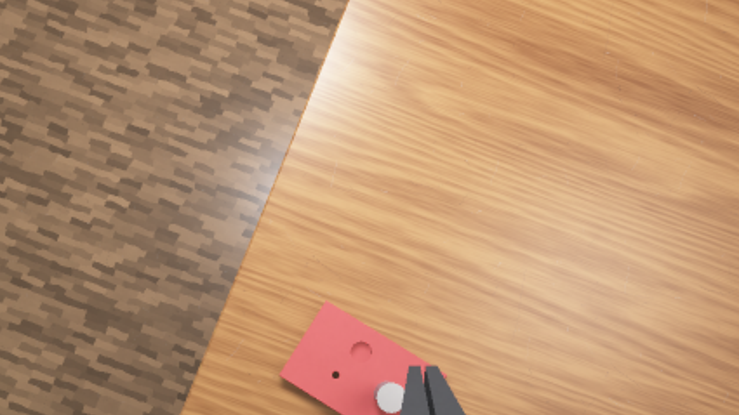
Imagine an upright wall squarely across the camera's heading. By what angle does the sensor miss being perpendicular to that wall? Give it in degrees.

14

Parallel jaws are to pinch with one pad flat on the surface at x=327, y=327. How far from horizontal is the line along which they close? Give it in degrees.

90

